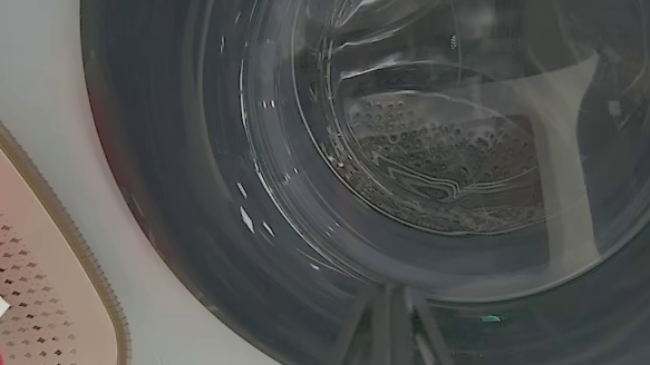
From the camera, how far is the spot at pixel (155, 72)? 13.6in
As seen in the photo, which lies farther from the camera: the spot at pixel (154, 363) or the spot at pixel (314, 334)? the spot at pixel (154, 363)
What's the additional depth of the spot at pixel (97, 292) compared with the spot at pixel (136, 164)? 3.1in
How far apart are the spot at pixel (155, 72) and the spot at pixel (136, 164) in real space, point to point? 2.3in
Now find how far the spot at pixel (154, 363) is from the spot at pixel (97, 292). 3.3in
What's the depth to the spot at pixel (624, 150)? 13.4in
